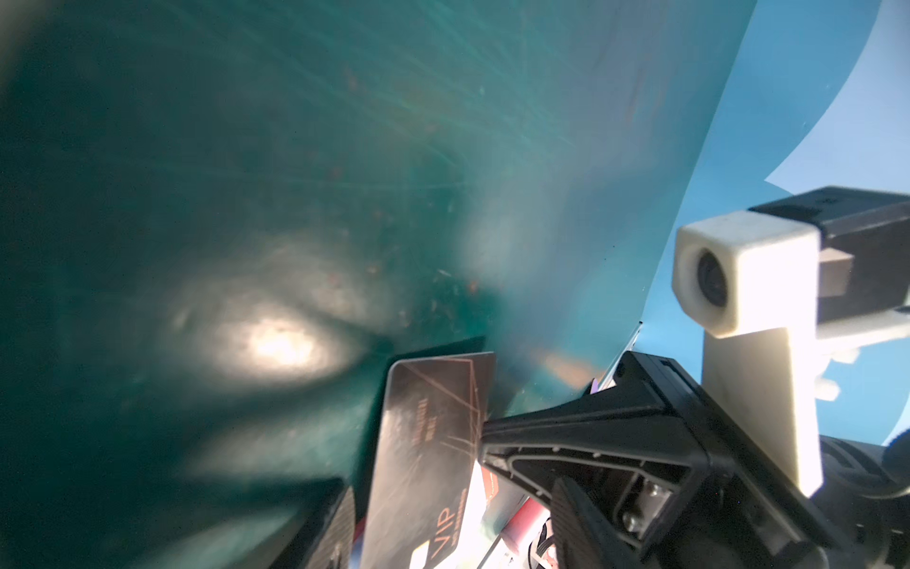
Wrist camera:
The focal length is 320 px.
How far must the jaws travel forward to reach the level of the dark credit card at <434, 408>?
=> 19 mm ahead.
